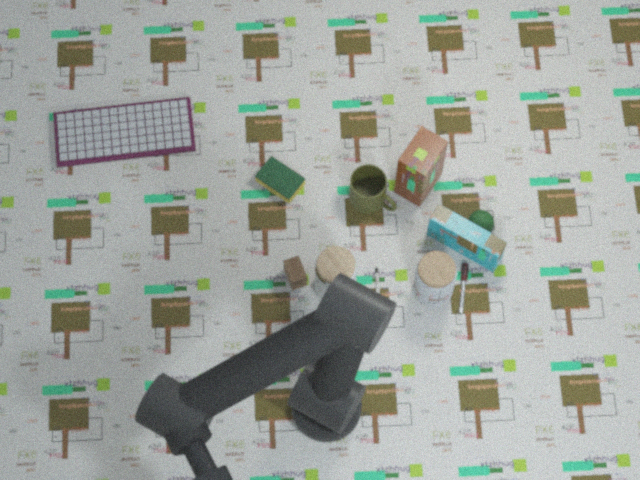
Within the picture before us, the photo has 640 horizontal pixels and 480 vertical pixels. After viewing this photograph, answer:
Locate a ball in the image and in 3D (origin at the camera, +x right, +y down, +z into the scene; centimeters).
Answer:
(482, 219), at (33.8, -4.3, 294.5)

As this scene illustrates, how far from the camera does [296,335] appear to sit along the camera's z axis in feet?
8.39

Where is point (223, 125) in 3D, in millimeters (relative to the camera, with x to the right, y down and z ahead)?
(-211, -250, 3089)

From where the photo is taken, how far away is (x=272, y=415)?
9.334ft

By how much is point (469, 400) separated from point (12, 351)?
3.074ft

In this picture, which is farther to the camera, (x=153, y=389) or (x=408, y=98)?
(x=408, y=98)

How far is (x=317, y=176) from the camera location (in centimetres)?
304.4

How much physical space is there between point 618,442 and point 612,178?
580 mm

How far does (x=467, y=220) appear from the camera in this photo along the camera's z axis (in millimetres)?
2909

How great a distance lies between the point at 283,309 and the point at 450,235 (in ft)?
1.24

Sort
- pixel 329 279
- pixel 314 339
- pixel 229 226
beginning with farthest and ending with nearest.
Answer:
1. pixel 229 226
2. pixel 329 279
3. pixel 314 339

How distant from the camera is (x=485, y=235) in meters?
2.90

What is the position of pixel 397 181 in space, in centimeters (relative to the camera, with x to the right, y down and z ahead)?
(16.3, -12.3, 297.0)

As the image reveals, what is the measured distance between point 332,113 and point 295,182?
19.8 cm

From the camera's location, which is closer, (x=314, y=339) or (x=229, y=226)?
(x=314, y=339)

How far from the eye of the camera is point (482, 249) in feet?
9.48

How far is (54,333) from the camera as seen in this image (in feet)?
9.54

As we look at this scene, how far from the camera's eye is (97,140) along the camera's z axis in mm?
3058

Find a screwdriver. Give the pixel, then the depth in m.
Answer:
(463, 279), 2.940 m
